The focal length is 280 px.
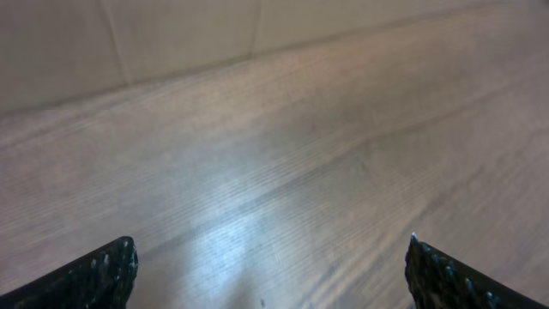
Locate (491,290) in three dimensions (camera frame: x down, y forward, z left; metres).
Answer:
(0.031, 0.062, -0.049)

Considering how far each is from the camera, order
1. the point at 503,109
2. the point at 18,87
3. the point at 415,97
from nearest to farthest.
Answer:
the point at 18,87, the point at 415,97, the point at 503,109

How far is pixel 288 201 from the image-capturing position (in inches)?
11.45

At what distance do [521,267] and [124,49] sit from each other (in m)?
0.502

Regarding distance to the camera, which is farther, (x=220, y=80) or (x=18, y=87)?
(x=220, y=80)

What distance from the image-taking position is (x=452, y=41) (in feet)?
1.570

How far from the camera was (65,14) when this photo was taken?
20.5 cm

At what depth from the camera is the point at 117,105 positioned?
28.3 cm

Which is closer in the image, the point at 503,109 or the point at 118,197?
the point at 118,197

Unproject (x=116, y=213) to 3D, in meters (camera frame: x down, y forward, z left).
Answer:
(0.052, 0.245, 0.141)

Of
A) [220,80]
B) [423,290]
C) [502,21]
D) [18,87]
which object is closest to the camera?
[423,290]

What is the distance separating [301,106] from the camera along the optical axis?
34.1cm

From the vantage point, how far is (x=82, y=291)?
0.225 ft

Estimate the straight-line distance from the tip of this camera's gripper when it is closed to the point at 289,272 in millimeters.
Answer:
186

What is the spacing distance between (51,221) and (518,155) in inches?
22.87

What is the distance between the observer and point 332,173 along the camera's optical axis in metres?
0.317

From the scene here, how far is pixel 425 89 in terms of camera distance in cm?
41.3

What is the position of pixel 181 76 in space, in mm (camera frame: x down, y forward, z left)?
(-88, 314, 106)

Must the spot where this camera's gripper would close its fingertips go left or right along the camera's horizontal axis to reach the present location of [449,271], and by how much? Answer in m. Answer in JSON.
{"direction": "right", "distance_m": 0.047}

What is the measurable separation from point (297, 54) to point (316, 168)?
0.528ft

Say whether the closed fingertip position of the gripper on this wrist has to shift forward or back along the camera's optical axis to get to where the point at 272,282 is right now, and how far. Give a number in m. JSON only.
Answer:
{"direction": "forward", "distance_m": 0.161}

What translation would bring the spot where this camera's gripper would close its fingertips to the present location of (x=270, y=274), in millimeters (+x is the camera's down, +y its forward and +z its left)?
(77, 163, 4)

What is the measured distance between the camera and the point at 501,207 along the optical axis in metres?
0.364

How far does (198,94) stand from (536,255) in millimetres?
460

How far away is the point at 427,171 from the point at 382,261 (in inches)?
5.42

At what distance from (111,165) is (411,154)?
34.2 cm

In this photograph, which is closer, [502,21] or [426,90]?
[426,90]
